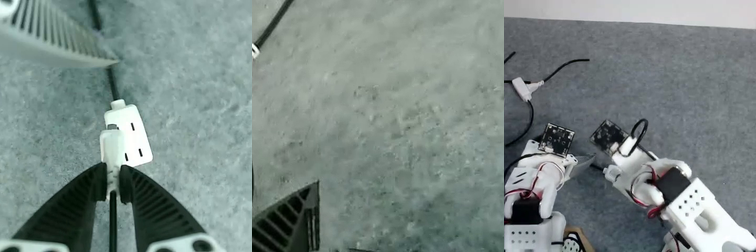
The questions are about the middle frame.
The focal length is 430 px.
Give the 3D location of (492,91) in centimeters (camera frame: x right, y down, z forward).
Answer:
(5.7, -1.7, 22.2)

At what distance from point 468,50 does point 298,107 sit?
4.02 inches

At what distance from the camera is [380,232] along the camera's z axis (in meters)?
0.20

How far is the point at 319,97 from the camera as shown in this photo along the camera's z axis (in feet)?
0.83

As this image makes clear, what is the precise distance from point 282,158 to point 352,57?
7.5cm

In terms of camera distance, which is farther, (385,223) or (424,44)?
(424,44)

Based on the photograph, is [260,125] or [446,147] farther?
[260,125]

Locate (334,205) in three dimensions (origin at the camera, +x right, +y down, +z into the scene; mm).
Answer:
(-22, 41, 216)

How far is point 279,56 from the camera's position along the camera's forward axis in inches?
11.11

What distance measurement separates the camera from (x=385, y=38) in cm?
26.2

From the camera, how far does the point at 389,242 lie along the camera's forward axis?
0.653 ft

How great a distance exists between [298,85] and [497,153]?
126mm

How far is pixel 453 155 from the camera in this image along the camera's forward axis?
0.21 meters

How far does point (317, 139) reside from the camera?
239 mm

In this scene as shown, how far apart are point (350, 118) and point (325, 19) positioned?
0.08 metres

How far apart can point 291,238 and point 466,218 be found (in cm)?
10.7

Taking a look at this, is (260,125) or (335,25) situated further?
(335,25)

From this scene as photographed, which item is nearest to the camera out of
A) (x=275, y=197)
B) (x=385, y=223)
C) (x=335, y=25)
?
(x=385, y=223)

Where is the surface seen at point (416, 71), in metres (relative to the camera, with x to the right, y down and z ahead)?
(0.021, -0.030, 0.243)

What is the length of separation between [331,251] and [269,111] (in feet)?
0.33

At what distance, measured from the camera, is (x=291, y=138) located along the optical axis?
0.805 ft

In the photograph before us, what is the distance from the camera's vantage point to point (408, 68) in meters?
0.24

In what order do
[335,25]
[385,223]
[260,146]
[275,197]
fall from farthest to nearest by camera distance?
[335,25] → [260,146] → [275,197] → [385,223]
